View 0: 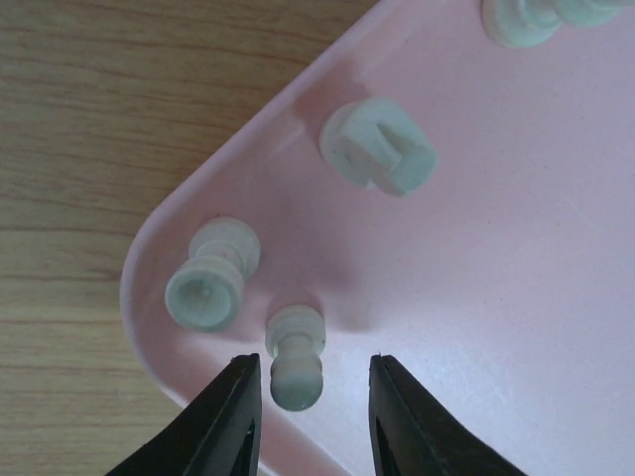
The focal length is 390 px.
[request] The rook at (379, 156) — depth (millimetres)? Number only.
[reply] 58
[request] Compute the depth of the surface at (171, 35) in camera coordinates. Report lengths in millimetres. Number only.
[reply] 85
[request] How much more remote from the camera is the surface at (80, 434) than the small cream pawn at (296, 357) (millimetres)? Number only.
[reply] 25
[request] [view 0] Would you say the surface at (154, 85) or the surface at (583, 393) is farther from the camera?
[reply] surface at (583, 393)
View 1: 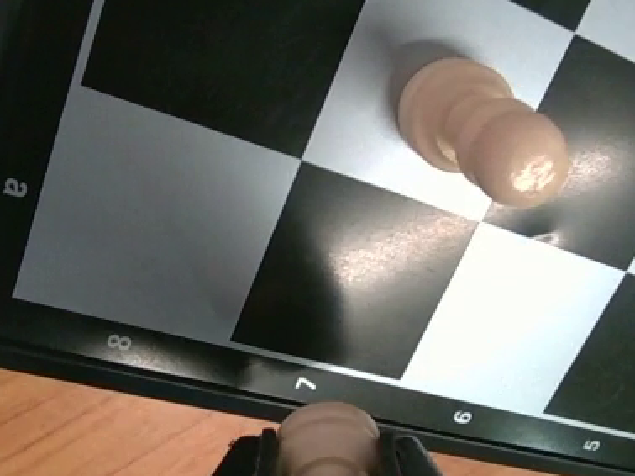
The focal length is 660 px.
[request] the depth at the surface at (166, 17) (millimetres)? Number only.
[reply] 84
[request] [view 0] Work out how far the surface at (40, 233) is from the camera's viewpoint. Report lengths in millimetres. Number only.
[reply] 96
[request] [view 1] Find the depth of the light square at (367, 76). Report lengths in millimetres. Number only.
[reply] 93
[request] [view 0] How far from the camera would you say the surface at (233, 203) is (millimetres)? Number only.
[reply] 94
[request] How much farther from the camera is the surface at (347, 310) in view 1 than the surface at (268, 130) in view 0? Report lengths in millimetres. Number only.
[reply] 21
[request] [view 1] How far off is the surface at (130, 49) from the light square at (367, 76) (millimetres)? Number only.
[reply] 32
